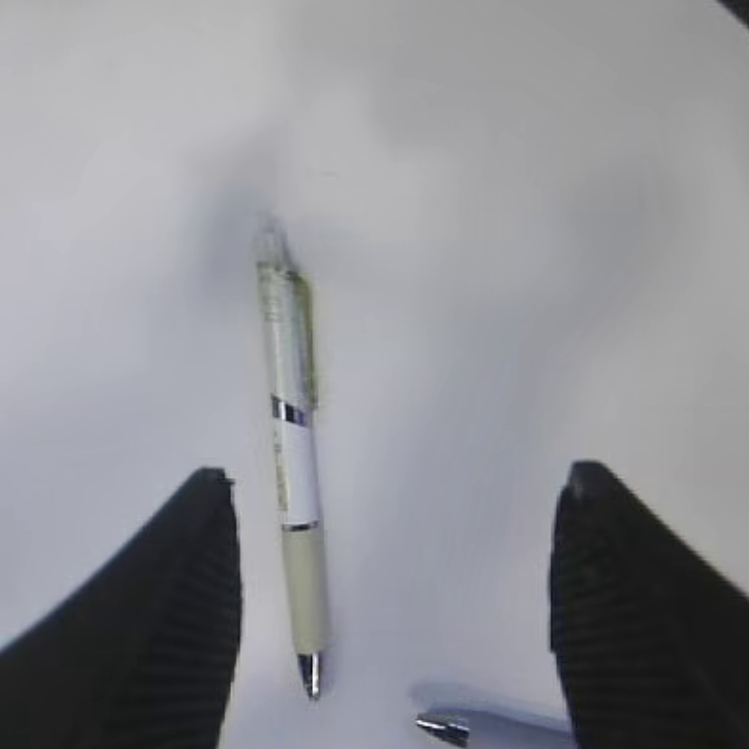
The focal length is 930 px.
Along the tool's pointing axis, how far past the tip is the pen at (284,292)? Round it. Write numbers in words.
seventeen centimetres
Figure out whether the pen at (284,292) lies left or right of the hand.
left
